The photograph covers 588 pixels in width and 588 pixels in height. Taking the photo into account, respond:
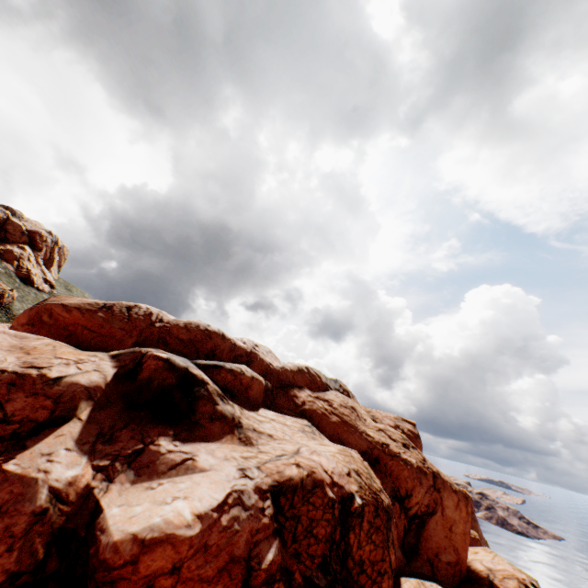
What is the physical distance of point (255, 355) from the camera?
100ft

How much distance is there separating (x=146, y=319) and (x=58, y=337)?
680cm

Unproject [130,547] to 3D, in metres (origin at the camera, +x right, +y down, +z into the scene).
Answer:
(-5.76, 8.94, 10.38)

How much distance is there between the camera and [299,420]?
26.8 m

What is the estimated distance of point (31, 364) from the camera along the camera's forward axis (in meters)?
17.2

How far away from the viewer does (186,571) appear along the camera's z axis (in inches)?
423

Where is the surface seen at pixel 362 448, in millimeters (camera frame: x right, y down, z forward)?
(6493, 14686, 27891)

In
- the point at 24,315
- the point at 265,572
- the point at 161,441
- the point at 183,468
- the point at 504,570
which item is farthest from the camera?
the point at 504,570

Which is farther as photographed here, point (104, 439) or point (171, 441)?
point (171, 441)

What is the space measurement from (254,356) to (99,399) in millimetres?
14488

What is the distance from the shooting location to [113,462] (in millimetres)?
14570

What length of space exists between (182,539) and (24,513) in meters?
6.08

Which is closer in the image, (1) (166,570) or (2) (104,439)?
(1) (166,570)

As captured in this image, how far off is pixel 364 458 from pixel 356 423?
156 inches

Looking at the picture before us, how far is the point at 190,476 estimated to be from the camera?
1496 centimetres

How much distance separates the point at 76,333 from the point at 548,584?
113 metres

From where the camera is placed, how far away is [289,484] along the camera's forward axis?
15.3m

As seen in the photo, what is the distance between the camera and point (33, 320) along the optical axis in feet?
84.2

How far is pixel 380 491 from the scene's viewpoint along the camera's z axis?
1844cm

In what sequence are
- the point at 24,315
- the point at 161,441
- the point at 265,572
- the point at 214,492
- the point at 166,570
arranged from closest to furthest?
the point at 166,570, the point at 265,572, the point at 214,492, the point at 161,441, the point at 24,315

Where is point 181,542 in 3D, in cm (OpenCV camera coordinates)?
(-413, 911, 1078)

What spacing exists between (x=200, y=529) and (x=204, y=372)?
1320 centimetres
